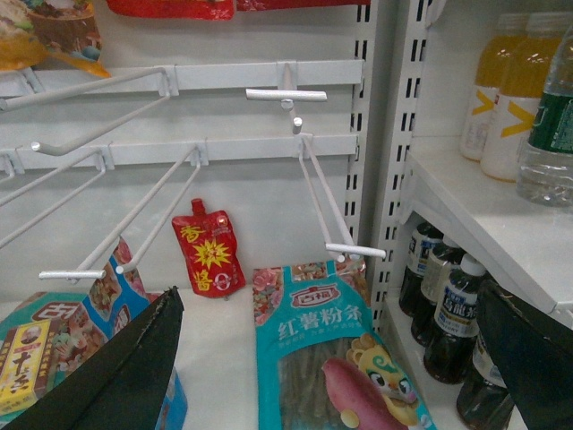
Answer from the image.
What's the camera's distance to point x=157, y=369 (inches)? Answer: 3.3 inches
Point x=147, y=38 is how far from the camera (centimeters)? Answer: 43.9 centimeters
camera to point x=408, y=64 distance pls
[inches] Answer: 19.5 inches
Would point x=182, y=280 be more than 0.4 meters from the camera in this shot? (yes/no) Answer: yes
